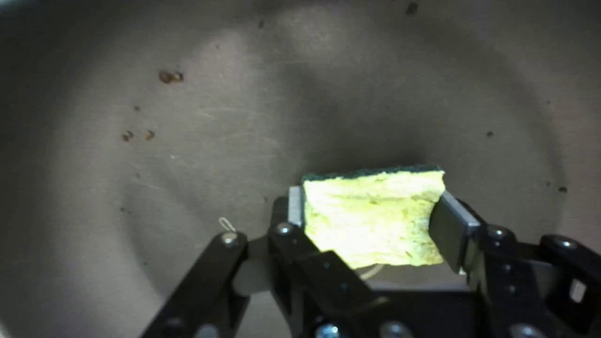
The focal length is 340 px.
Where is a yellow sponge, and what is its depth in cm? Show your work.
Pixel: (375, 216)
Edge pixels: (372, 171), (377, 264)
Span in pixels = √((377 − 372)² + (264 − 171)²) = 93 px
Actual span ≈ 4.5 cm
Depth = focal length × actual span / span in pixels = 340 × 4.5 / 93 = 16.5 cm
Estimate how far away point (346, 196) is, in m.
0.154
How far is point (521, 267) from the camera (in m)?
0.097
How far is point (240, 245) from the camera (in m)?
0.113
